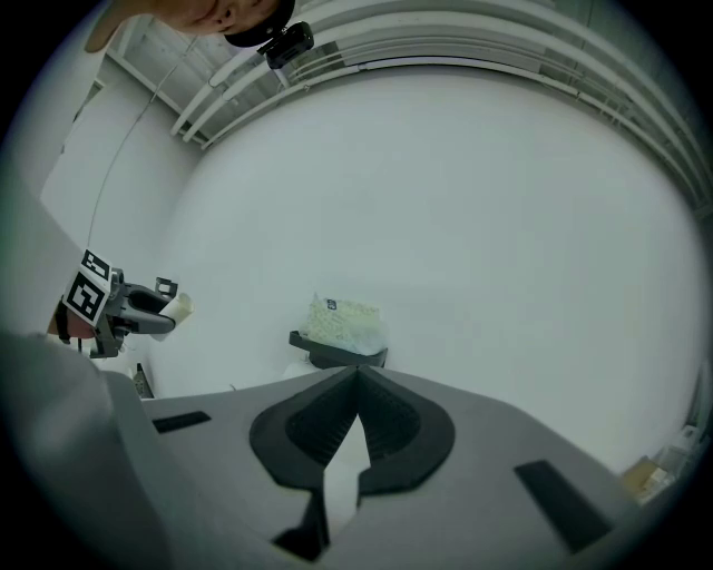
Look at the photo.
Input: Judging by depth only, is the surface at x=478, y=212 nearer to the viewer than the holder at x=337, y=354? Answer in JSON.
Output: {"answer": false}
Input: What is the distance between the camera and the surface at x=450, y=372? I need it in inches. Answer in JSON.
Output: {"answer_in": 11.0}
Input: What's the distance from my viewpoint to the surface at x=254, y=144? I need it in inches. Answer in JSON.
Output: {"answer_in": 28.4}
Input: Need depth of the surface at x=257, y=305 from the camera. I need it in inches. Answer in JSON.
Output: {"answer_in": 17.3}
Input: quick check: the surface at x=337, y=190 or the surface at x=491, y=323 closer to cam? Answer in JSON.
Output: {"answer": "surface at x=491, y=323"}
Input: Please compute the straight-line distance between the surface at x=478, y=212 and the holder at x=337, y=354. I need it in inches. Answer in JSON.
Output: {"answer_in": 16.7}
